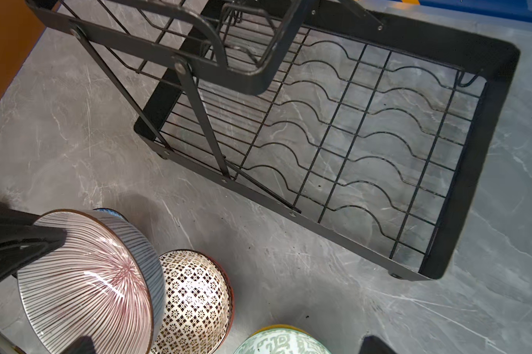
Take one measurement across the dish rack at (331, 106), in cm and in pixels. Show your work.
Actual span ≈ 44.2 cm
Edge pixels: (34, 12), (480, 170)
Span in the image = √((480 − 34)² + (170 − 12)²) = 473 px
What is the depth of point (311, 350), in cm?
26.0
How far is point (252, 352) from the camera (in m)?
0.257
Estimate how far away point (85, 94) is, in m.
0.500
